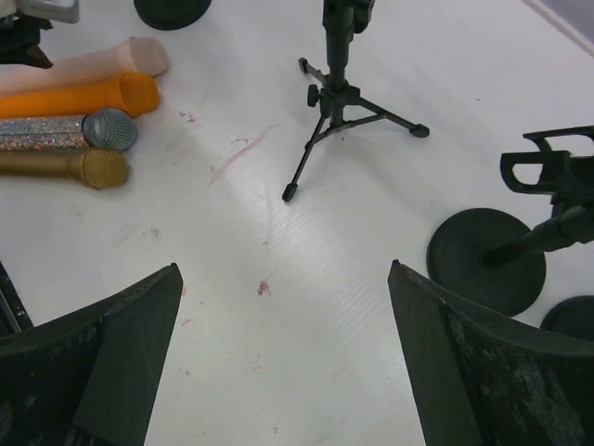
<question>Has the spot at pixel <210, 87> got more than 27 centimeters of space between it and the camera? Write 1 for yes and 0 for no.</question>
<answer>1</answer>
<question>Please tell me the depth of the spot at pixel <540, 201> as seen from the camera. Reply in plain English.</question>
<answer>Around 39.0 centimeters.</answer>
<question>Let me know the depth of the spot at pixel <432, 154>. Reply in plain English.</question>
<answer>Its depth is about 41.5 centimeters.</answer>
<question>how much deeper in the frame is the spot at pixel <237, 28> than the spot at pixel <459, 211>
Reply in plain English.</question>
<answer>8.8 centimeters, approximately.</answer>
